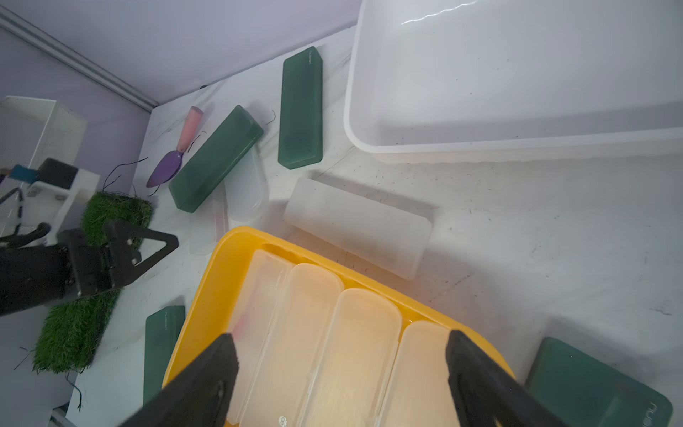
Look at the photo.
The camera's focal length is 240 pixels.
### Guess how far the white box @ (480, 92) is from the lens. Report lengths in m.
0.293 m

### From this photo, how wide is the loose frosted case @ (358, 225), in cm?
6.5 cm

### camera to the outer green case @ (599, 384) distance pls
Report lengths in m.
0.181 m

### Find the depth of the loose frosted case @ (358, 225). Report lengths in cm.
29.5 cm

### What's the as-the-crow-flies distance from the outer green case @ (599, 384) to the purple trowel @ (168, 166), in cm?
73.4 cm

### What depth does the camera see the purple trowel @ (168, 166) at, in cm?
55.8 cm

